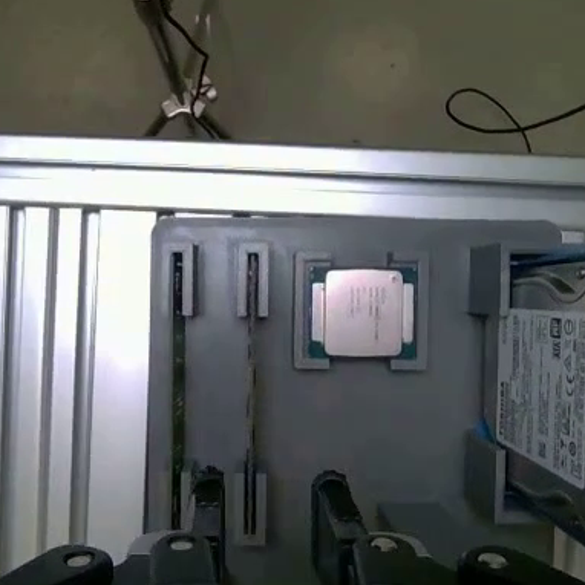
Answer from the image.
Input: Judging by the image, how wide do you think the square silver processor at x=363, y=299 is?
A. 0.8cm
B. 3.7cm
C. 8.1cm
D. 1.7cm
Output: B. 3.7cm
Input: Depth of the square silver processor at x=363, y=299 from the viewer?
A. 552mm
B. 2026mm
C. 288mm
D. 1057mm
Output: C. 288mm
